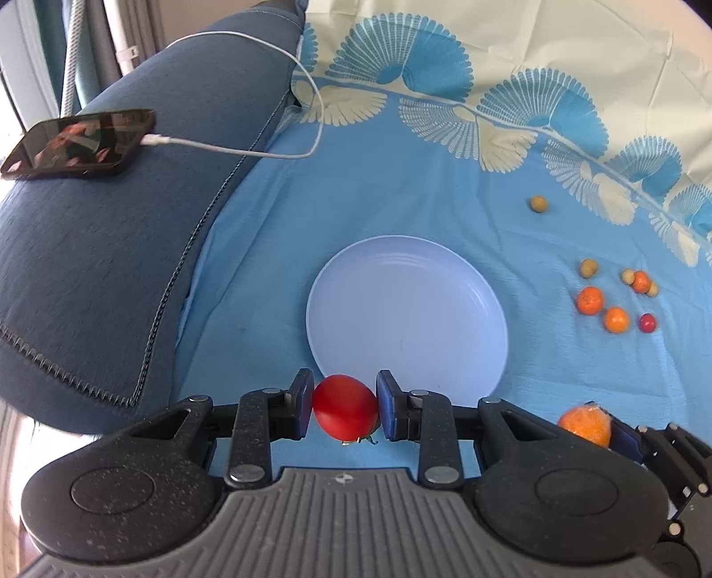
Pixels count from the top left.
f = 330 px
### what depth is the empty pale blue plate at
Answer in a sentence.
The distance between the camera and the empty pale blue plate comes out to 32.5 cm.

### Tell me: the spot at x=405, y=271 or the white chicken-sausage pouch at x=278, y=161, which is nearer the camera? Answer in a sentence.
There isn't a white chicken-sausage pouch in this view.

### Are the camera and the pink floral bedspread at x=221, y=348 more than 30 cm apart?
I can't find the pink floral bedspread in this picture.

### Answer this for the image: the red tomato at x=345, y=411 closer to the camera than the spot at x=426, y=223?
yes

